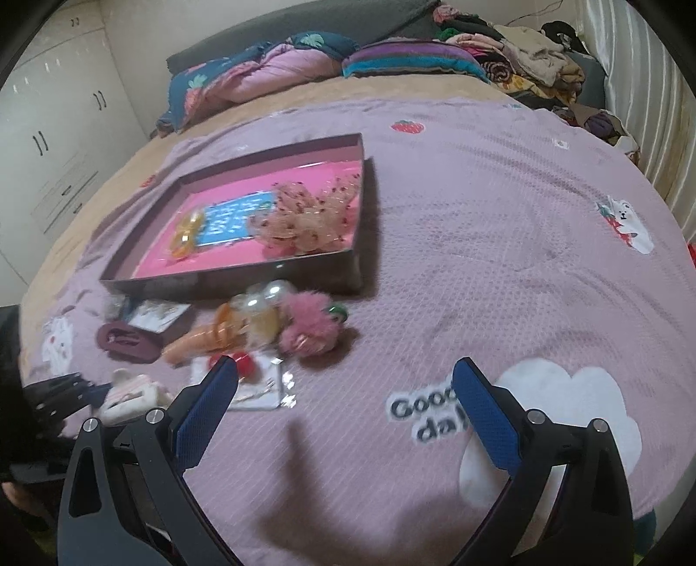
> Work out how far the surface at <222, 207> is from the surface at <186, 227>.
59 mm
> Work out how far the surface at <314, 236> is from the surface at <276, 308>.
67 mm
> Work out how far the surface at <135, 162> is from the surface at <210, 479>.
1486 mm
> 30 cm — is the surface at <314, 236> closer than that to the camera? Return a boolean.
True
